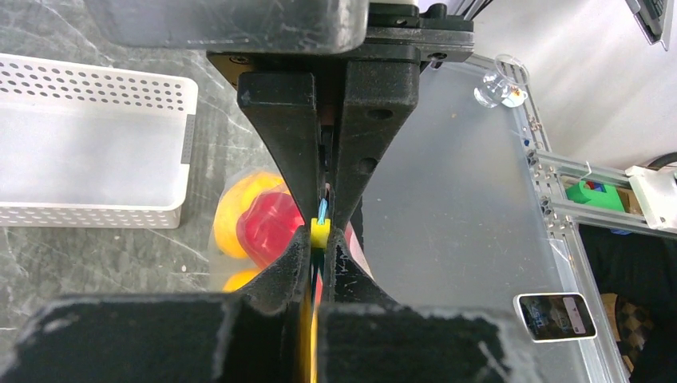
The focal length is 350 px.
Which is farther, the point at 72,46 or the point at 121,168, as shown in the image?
the point at 72,46

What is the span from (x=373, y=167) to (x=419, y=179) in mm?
521

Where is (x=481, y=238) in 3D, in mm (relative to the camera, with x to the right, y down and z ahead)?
(259, 81, 618)

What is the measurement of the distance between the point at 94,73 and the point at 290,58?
0.499m

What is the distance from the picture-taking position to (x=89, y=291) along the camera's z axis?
41.0 cm

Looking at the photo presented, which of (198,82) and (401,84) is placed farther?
(198,82)

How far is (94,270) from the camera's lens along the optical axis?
422 mm

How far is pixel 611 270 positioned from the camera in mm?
846

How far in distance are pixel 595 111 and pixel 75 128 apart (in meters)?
1.644

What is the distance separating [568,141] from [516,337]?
1.788 m

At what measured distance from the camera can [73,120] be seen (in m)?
0.496

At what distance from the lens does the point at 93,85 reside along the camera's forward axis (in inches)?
18.78

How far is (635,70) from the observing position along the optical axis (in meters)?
1.173

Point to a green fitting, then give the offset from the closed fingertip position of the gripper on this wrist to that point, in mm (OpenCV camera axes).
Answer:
(592, 194), offset (569, -16, 603)

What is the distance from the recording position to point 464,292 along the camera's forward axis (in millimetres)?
557

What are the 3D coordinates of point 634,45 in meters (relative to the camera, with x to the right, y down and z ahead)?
(0.932, -0.464, 1.071)

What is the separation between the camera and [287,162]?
0.130m

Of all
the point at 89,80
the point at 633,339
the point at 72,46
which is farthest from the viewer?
the point at 633,339
